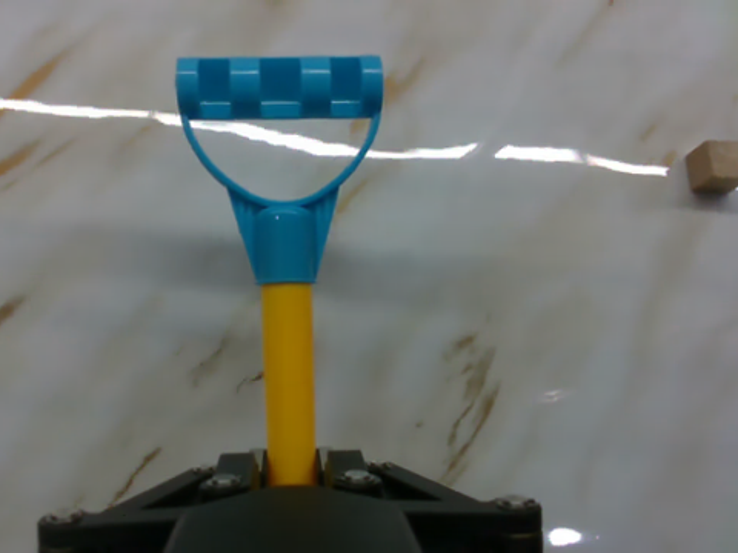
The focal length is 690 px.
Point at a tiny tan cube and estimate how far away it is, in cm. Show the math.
Position in the image: (720, 169)
Edges: (719, 142), (719, 194)
Size in pixels = 194 - 142 = 52 px
Real size: about 2.5 cm
Depth = focal length * real size / size in pixels = 690 * 2.5 / 52 = 33.2 cm
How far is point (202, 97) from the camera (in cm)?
18.3
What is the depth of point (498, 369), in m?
0.313
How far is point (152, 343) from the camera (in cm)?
30.8
